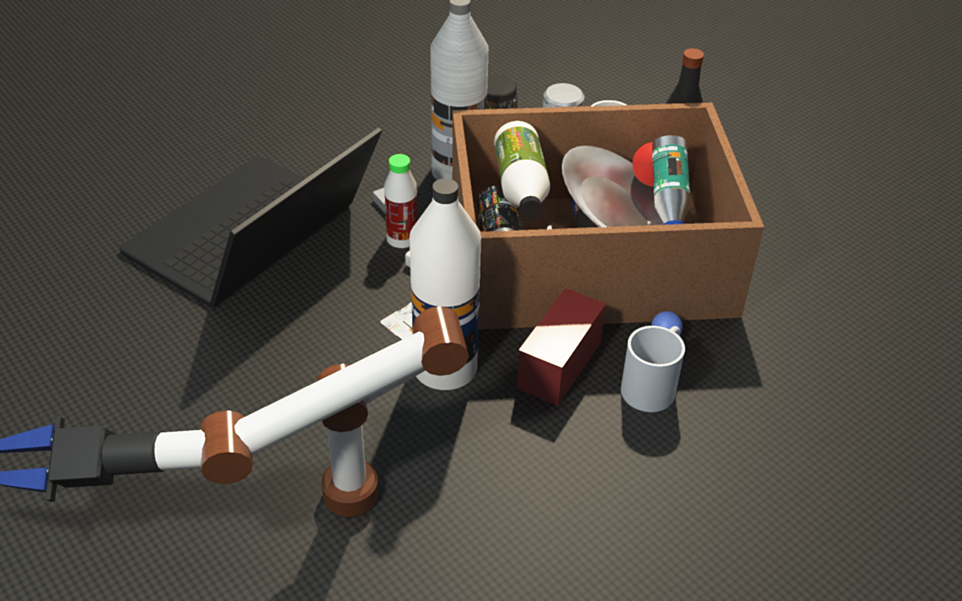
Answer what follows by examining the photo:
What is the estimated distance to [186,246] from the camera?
5.635 feet

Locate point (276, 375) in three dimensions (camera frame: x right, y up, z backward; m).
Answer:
(-0.277, -0.102, -1.548)

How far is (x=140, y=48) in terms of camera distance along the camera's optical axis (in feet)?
7.053

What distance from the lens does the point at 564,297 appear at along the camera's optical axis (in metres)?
1.563

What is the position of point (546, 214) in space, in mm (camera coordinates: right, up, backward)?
(103, 137, -1809)

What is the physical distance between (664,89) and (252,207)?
0.792 m

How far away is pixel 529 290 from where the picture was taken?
62.10 inches

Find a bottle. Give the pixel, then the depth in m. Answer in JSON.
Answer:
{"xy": [447, 273], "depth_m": 1.391}

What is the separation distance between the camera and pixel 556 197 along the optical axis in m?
1.837

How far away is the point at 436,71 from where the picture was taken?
5.684 ft

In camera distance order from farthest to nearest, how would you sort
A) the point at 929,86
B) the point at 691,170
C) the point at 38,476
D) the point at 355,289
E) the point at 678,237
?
the point at 929,86, the point at 691,170, the point at 355,289, the point at 678,237, the point at 38,476

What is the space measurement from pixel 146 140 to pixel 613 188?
80.6cm

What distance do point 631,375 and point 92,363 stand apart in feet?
2.400

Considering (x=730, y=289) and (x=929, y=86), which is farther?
(x=929, y=86)

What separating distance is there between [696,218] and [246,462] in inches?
35.95

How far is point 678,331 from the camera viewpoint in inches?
60.14

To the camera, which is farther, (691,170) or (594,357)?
(691,170)

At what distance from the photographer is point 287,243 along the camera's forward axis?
1695 mm
